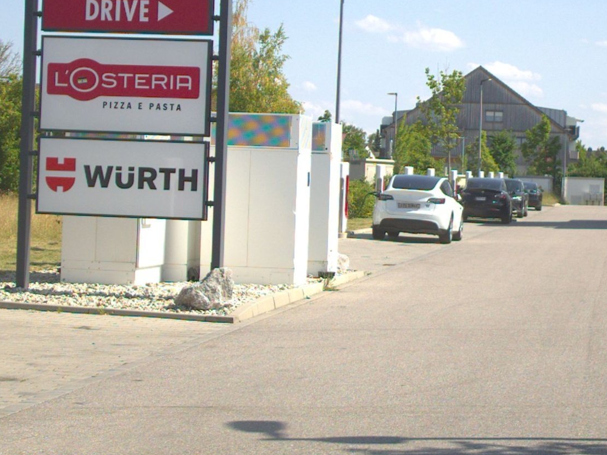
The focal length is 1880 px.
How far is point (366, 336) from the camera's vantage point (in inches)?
720

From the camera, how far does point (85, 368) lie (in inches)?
595

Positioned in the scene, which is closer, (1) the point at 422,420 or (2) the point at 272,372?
(1) the point at 422,420

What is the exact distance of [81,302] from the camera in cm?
2073

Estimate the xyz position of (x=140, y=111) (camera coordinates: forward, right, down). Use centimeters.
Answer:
(2160, -187, -132)

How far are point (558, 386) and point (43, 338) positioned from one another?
18.0ft

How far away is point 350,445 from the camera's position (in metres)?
10.9

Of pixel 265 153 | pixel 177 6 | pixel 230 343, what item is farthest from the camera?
pixel 265 153

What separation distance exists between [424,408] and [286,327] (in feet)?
22.2

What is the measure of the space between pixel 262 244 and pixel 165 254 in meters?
1.47

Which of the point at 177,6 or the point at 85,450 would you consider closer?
the point at 85,450

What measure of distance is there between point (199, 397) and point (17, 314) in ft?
21.9

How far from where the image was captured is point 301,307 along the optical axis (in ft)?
73.1

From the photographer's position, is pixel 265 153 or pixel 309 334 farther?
pixel 265 153

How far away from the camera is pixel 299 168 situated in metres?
24.4

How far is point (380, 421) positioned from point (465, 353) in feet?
16.3

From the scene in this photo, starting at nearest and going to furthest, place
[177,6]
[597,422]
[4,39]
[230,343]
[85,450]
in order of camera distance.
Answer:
1. [85,450]
2. [597,422]
3. [230,343]
4. [177,6]
5. [4,39]

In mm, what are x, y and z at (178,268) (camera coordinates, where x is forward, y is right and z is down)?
(24710, -1642, 527)

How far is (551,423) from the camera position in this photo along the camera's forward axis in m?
11.8

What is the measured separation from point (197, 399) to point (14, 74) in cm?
4539

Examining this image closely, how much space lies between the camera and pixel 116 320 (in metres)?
19.6

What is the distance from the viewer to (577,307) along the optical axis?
2216 cm

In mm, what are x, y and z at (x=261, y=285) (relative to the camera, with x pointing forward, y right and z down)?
(23752, -535, 733)
